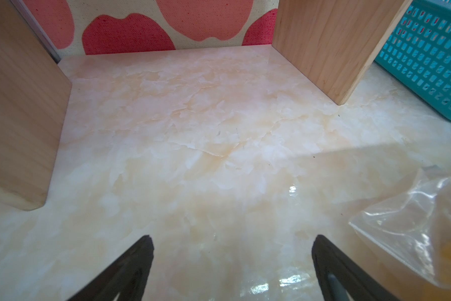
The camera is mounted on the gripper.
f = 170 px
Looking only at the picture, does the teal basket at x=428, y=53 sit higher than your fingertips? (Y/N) Y
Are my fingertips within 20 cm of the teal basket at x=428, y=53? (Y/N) N
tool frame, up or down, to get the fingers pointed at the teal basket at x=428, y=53 up
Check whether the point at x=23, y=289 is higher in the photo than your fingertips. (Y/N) N
